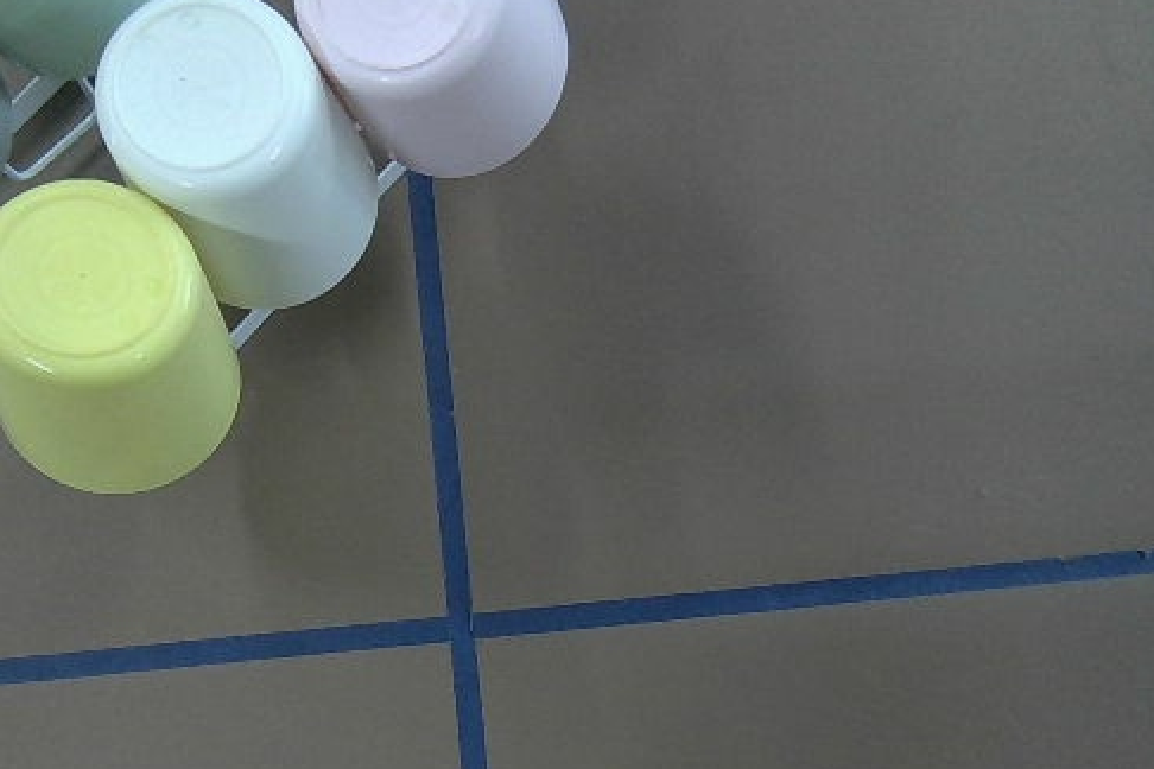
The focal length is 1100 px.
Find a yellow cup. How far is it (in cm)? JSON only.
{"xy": [108, 357], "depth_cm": 28.0}
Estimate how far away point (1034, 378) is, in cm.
43.0
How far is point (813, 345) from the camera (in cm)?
43.2
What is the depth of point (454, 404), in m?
0.432
